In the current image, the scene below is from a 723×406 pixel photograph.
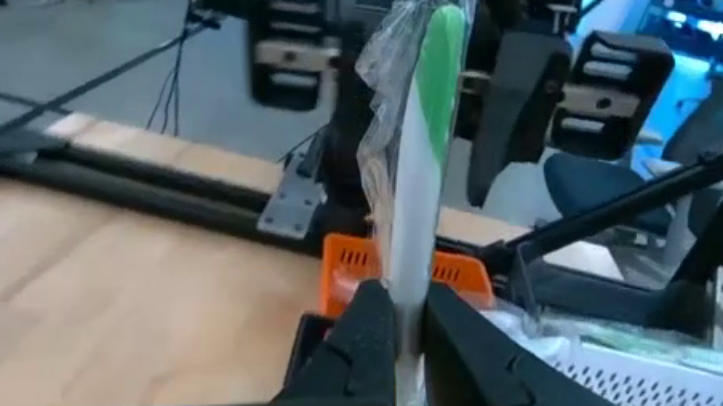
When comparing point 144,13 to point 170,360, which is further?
point 144,13

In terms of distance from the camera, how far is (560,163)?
2082mm

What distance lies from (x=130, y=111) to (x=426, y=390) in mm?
2820

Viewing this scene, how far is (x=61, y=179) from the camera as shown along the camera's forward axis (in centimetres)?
52.2

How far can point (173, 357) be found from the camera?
0.389 m

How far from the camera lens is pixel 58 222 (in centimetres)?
48.6

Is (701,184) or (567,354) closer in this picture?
(567,354)

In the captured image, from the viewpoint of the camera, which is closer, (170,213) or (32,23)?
(170,213)

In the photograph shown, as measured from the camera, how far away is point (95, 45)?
3.228 meters

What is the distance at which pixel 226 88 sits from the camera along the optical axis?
10.148ft

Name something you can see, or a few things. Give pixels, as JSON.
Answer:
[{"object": "green toothbrush", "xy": [423, 111]}]

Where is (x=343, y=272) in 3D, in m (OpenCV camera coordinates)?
(-0.017, 0.063, 0.466)

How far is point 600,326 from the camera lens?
0.476 m

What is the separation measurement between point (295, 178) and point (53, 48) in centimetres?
313.8

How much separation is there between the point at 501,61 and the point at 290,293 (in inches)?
12.90

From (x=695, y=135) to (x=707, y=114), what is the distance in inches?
4.58

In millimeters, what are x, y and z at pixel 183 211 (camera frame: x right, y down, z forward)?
(-182, 9, 526)

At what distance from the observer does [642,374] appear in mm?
380
